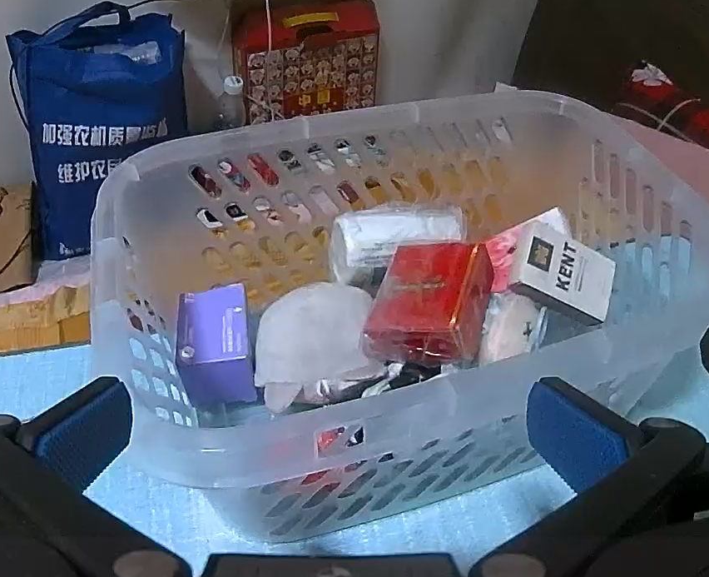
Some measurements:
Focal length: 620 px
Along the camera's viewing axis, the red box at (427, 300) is 28 cm out.
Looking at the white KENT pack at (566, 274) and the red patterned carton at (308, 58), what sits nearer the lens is the white KENT pack.
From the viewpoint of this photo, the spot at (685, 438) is 9 cm away.
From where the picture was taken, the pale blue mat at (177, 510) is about 29 cm away.
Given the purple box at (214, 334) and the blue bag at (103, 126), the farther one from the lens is the blue bag.
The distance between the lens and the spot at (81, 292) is 76 cm.
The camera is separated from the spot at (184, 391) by 31 cm.
